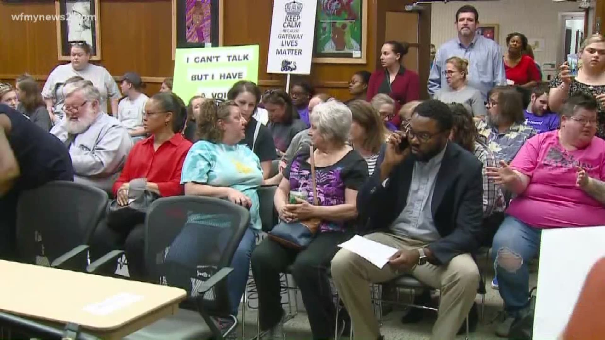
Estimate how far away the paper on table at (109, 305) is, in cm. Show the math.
Edges: (89, 313), (139, 295)
Actual size ~ 17.0 cm
Size in pixels = sqrt((139 - 89)**2 + (313 - 295)**2) = 53 px
Focal length ~ 680 px
Distance from the camera = focal length * actual size / size in pixels = 680 * 17.0 / 53 = 218.1 cm
